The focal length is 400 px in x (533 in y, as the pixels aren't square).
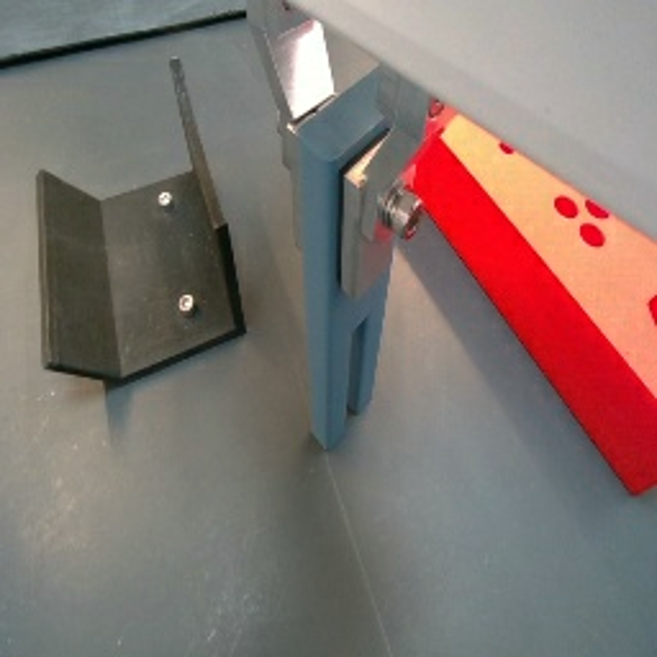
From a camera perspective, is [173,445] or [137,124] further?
[137,124]

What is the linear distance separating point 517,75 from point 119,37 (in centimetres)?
44.2

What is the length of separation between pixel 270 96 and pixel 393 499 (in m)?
0.285

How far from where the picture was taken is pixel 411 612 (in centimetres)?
19.8

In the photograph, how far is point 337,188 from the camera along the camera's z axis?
0.127 metres

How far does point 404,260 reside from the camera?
0.953ft

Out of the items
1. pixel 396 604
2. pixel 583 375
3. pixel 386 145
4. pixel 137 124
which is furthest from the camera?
pixel 137 124

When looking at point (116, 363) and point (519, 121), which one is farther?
point (116, 363)

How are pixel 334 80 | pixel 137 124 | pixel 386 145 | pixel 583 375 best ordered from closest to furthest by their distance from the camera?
1. pixel 386 145
2. pixel 583 375
3. pixel 137 124
4. pixel 334 80

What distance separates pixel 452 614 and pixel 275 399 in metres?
0.128

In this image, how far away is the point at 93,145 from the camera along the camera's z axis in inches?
13.04

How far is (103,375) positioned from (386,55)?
21.5 centimetres

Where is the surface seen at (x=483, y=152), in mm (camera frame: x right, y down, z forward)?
(108, -88, 265)

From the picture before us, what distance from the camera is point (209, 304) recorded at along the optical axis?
262 millimetres

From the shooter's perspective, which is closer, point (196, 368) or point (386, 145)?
point (386, 145)

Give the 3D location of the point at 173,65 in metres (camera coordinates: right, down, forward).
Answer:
(-0.095, -0.127, 0.256)

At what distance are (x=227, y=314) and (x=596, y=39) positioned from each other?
0.228 metres

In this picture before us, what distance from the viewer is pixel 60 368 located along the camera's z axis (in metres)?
0.212

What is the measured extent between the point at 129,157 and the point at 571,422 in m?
0.353

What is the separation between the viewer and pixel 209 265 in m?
0.274

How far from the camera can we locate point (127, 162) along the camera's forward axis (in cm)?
32.3

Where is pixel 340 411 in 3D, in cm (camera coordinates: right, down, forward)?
(1.0, 3.5, 22.1)

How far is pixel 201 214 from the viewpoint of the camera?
0.293m
